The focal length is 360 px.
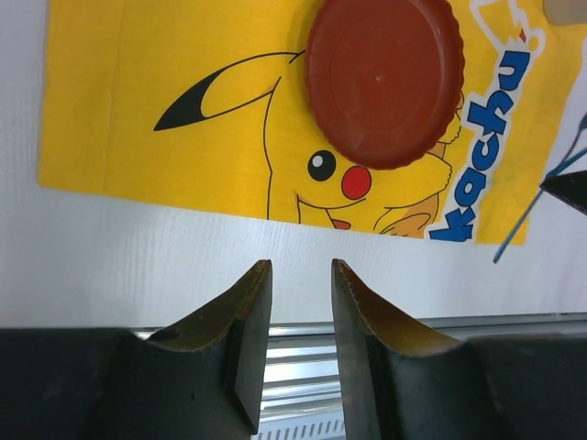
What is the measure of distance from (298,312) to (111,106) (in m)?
0.254

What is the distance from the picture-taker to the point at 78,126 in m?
0.256

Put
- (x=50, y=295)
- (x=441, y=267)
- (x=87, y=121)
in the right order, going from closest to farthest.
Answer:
(x=87, y=121)
(x=50, y=295)
(x=441, y=267)

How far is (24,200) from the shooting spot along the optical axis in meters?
0.255

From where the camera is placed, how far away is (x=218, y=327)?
78 mm

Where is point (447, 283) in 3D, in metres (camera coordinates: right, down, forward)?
(0.190, 0.080, 0.454)

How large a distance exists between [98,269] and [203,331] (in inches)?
10.12

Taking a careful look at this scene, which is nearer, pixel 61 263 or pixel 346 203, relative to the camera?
pixel 61 263

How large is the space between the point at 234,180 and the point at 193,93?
0.077m

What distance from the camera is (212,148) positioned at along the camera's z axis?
29.7cm

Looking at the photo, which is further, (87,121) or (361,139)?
(361,139)

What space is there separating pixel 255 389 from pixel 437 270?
0.393 meters

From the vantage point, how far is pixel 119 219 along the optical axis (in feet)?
0.932

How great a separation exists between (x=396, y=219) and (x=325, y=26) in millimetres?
207

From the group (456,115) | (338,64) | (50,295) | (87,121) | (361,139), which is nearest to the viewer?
(87,121)

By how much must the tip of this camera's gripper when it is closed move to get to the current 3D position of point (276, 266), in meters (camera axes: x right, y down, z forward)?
(-0.022, 0.026, 0.202)

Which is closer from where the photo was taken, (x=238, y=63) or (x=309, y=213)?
(x=238, y=63)

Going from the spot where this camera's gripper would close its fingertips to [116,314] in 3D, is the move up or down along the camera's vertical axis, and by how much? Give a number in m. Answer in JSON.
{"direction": "down", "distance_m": 0.061}

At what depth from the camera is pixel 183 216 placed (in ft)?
0.996

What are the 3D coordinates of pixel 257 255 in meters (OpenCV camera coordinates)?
(-0.039, 0.033, 0.341)

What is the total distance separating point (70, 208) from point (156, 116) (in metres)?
0.095

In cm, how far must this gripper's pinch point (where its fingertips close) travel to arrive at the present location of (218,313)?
6.5

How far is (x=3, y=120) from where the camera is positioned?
0.783 feet

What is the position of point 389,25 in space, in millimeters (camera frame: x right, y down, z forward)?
(84, -181, 328)

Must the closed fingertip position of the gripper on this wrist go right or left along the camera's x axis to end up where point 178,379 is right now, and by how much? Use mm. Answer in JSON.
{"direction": "left", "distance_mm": 17}

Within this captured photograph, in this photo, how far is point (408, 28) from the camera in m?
0.337

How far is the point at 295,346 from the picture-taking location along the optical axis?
38.6 cm
